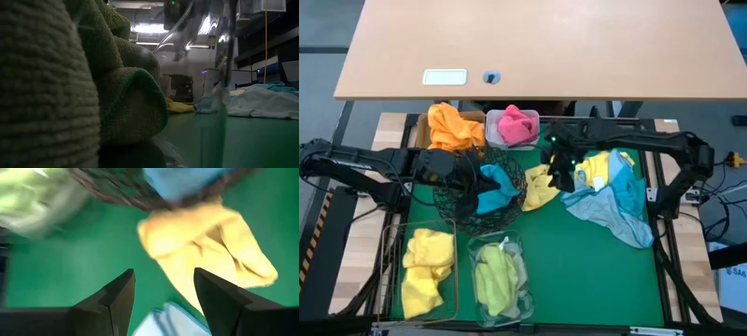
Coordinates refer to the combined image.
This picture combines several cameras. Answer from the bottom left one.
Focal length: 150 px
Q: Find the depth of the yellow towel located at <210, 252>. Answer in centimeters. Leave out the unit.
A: 22.2
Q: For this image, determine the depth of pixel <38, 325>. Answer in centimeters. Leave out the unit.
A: 3.5
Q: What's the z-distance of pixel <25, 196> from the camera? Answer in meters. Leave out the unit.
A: 0.250
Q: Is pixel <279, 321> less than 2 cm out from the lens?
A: no
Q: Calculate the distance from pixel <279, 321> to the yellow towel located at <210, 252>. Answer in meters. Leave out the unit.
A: 0.187
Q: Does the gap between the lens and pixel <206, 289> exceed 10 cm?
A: no
